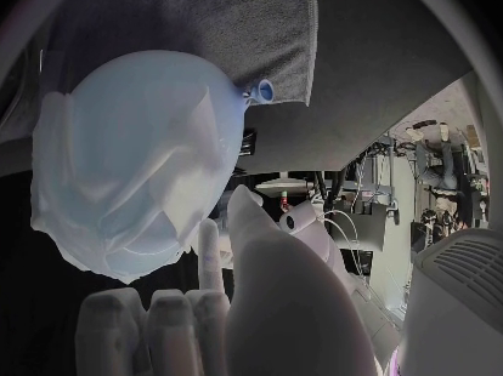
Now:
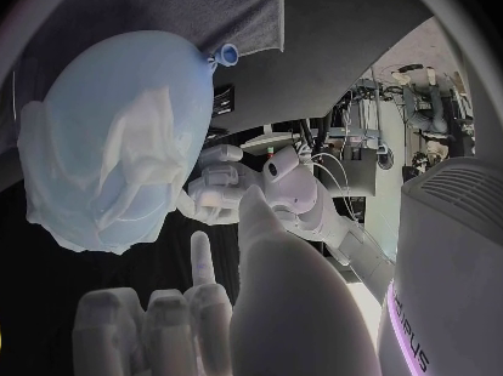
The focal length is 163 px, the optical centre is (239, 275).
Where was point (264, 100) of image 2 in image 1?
[283, 148]
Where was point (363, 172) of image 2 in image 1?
[373, 227]
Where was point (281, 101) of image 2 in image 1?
[300, 151]
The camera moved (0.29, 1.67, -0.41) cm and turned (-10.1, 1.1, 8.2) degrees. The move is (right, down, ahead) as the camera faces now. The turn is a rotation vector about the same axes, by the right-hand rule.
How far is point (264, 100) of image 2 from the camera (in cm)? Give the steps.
Match in image 1: (283, 148)
Lens distortion: too large to triangulate
Depth ≈ 31.0 cm
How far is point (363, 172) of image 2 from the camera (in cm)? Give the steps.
Match in image 1: (373, 227)
Lens distortion: too large to triangulate
Depth ≈ 88.0 cm
